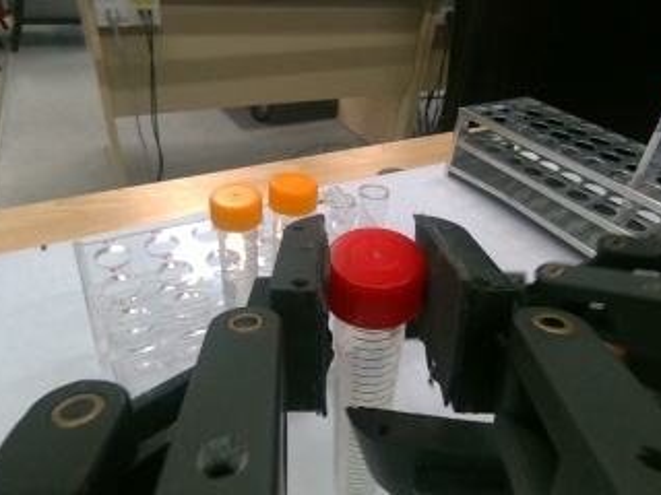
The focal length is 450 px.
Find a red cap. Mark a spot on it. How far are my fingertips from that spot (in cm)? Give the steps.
Where the fingertips would meet: pixel (363, 255), depth ≈ 11.2 cm
Red cap: pixel (376, 260), depth ≈ 9.9 cm
Forward = object depth - fingertip depth = 9.9 - 11.2 = -1.3 cm
Right of the fingertips ≈ 0.2 cm
Down from the fingertips ≈ 0.1 cm
Total distance = √(forward² + right² + down²) = √((-1.3)² + 0.2² + 0.1²) = 1.3 cm
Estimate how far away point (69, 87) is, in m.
2.50
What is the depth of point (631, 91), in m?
1.03
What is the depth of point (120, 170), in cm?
153.0
